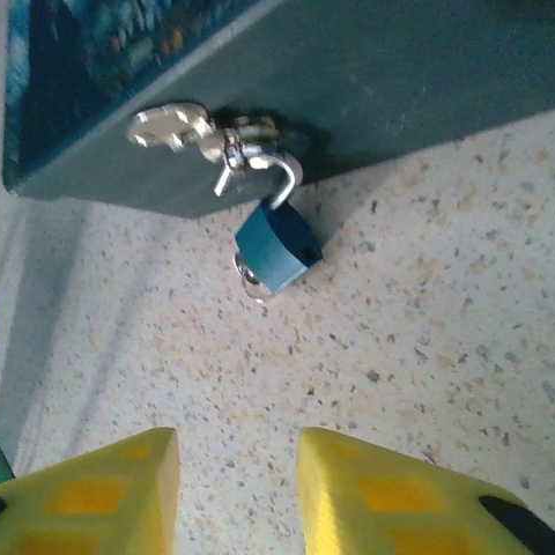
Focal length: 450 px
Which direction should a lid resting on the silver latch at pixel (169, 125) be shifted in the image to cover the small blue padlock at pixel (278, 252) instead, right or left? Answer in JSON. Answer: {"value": "right"}
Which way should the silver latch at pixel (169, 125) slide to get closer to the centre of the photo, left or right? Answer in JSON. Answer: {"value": "right"}
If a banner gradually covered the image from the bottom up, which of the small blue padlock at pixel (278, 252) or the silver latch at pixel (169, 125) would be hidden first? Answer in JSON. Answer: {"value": "the small blue padlock"}
